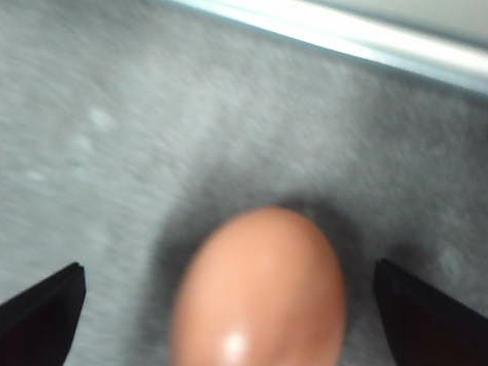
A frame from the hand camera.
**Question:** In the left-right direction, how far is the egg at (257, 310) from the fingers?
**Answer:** The sideways correction needed to align the end effector with the egg at (257, 310) is 0.6 cm right.

